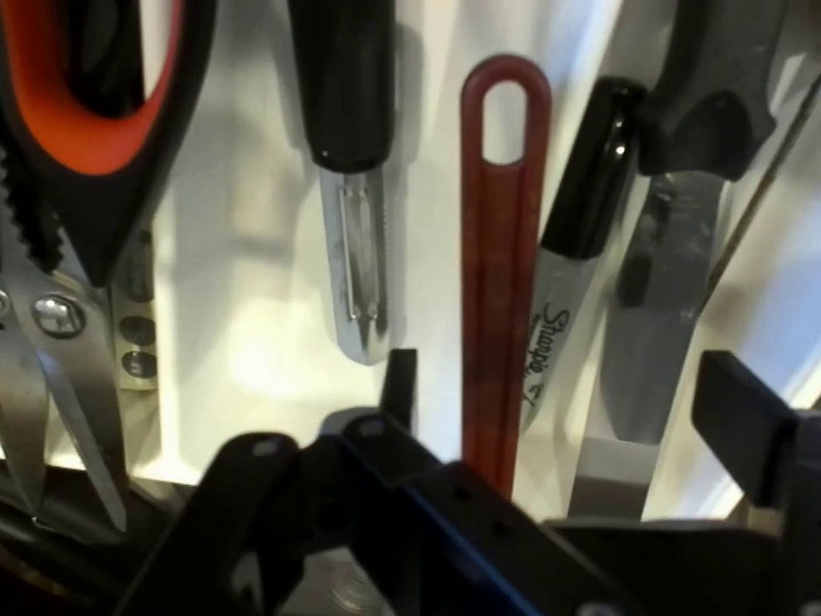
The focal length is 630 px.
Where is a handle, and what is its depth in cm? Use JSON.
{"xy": [705, 114], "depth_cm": 15.1}
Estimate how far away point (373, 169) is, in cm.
18.0
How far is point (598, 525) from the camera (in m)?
0.096
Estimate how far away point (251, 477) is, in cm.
10.3
